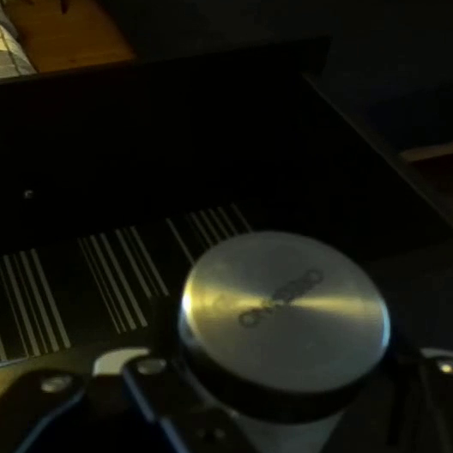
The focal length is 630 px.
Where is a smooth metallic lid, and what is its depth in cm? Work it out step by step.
Position in the image: (284, 314)
Opposite edges: (182, 300), (389, 325)
Apparent size = sqrt((389 - 182)^2 + (325 - 300)^2) = 209 px
True size: about 4.3 cm
Depth = focal length * true size / apparent size = 630 * 4.3 / 209 = 13.0 cm
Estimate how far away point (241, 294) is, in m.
0.135
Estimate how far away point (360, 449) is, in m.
0.209
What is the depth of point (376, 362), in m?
0.126
